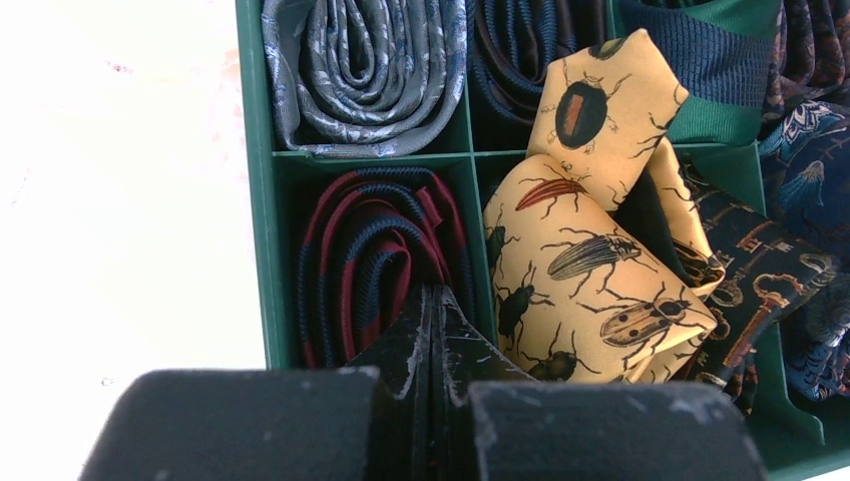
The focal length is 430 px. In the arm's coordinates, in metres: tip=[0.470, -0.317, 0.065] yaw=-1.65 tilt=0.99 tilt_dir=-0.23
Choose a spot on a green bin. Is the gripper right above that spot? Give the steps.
Green bin: at (801, 438)
Spot straight below the gripper: (408, 294)
Error right in the image ≈ 0.147 m
Error up in the image ≈ -0.055 m
Image right, in the arm's axes = (cos(yaw), sin(yaw)) = (cos(-1.65), sin(-1.65)) = (-0.079, -0.997)
Image up, in the arm's axes = (-sin(yaw), cos(yaw)) = (0.997, -0.079)
Move = error right · image right + error up · image up = 0.147 · (-0.079, -0.997) + (-0.055) · (0.997, -0.079) = (-0.066, -0.142) m
New position = tip + move = (0.470, -0.317) + (-0.066, -0.142) = (0.404, -0.459) m
Length of the move = √((-0.066)² + (-0.142)²) = 0.157 m
Lined up (within 0.02 m)? 0.157 ≥ 0.02, so no
